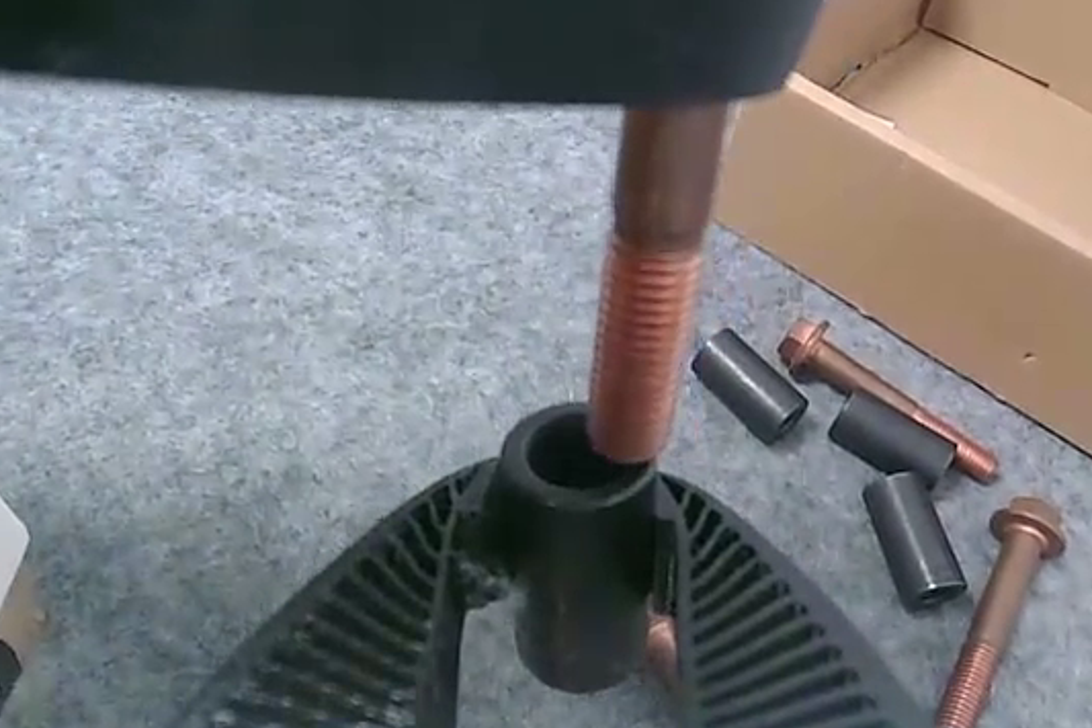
narrower than 0.05 m, the held sleeve near (574, 550)? Reply YES or NO. YES
